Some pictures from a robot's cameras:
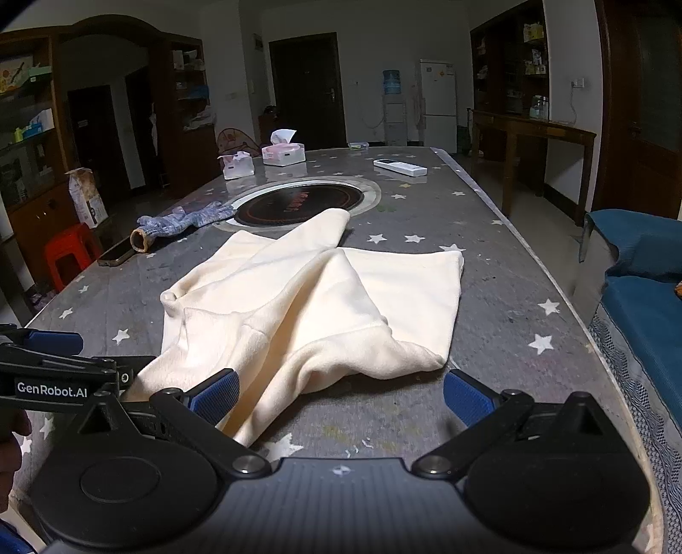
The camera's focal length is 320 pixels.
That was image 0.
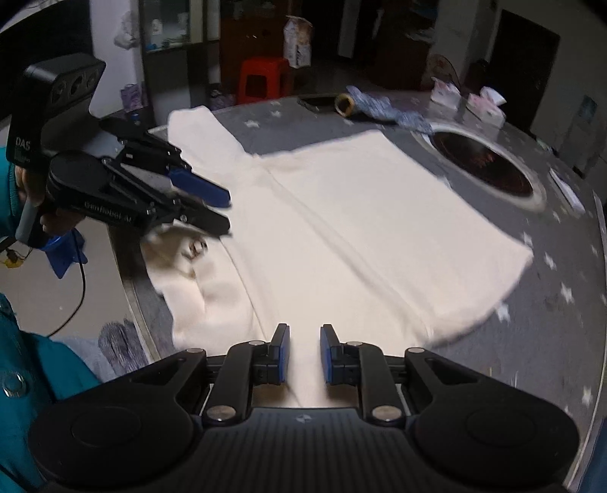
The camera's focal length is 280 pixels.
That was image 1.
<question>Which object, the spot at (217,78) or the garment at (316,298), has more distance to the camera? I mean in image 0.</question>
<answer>the spot at (217,78)</answer>
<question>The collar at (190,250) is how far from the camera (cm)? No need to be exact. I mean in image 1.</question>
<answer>21 centimetres</answer>
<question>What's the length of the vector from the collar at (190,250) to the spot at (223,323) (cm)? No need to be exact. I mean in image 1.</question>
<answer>7 centimetres</answer>
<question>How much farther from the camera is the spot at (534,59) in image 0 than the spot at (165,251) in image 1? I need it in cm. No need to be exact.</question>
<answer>190 centimetres</answer>
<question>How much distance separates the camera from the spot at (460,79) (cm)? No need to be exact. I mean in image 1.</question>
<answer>297 centimetres</answer>
